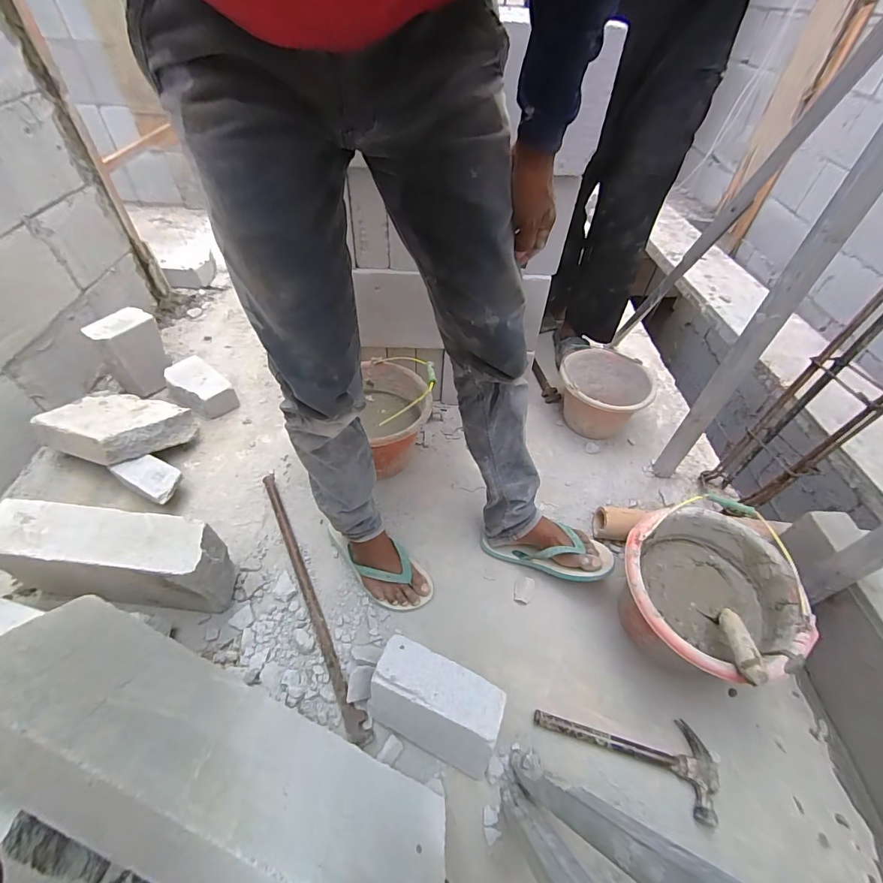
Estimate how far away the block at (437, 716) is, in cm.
66.2
